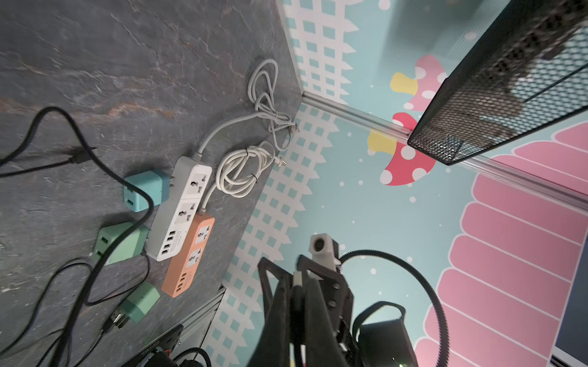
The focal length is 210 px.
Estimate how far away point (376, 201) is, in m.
0.702
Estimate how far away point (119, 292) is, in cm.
31.4
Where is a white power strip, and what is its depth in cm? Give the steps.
Location: (190, 175)
Edge pixels: (157, 260), (196, 161)
Apparent size = √((196 − 157)² + (260 − 161)²) = 106 px
Physical size ≈ 15.8 cm
Distance = focal length × physical size / apparent size = 210 × 15.8 / 106 = 31.3 cm
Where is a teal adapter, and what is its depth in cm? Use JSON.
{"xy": [152, 181], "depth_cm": 26.4}
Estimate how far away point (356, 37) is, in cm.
45.2
